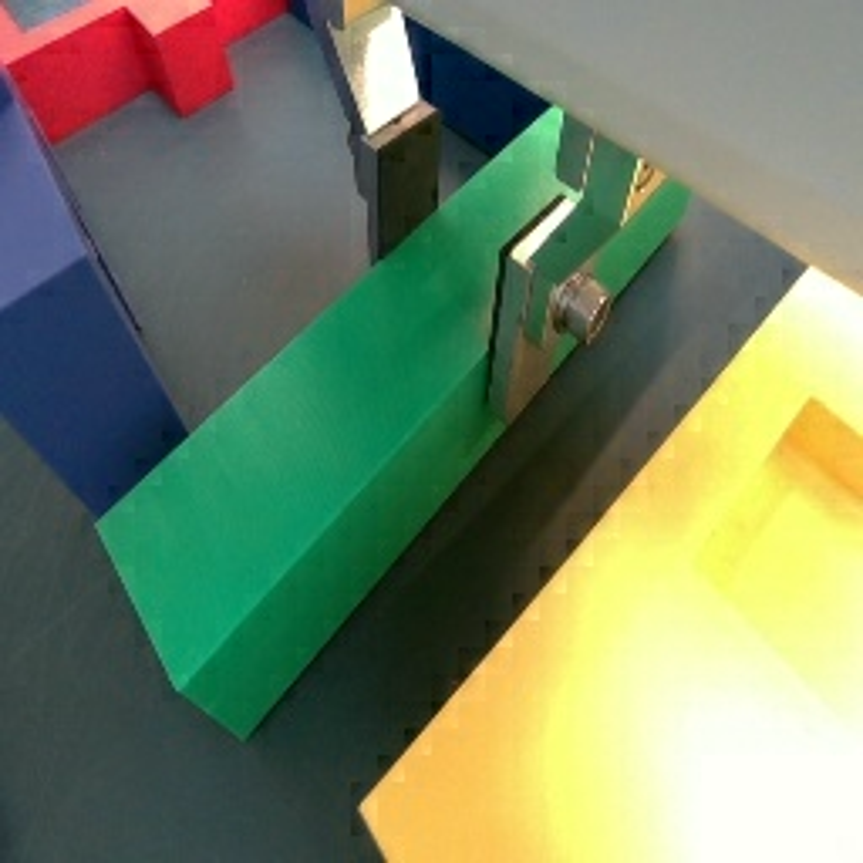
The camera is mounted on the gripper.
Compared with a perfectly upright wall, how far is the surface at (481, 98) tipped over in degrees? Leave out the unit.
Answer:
2
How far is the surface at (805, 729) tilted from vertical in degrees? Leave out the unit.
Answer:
89
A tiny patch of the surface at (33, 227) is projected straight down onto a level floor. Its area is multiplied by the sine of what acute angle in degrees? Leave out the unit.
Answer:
89
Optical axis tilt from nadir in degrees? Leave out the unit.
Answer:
35
